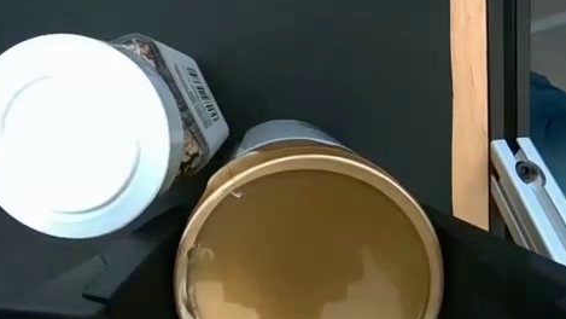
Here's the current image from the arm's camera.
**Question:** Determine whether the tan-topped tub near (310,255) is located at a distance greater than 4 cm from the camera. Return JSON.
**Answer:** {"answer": true}

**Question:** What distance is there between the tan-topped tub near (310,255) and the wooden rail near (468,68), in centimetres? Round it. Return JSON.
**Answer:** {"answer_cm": 15}

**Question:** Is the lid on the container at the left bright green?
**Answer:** No, it's white.

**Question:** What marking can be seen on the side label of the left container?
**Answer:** There is a barcode with dark lines on a pale background.

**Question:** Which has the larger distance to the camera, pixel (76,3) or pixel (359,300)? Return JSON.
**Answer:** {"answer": "pixel (76,3)"}

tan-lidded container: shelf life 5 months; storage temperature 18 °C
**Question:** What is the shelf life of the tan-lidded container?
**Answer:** 5 months

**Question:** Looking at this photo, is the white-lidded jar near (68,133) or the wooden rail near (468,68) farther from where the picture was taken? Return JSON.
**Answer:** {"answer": "wooden rail"}

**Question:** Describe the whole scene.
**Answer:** Two lidded containers are seen from above on a dark surface, one with a white lid at the left and one with a shiny tan or gold lid at the bottom centre. A light wooden strip runs down the right side, with a silver metal piece beside it.

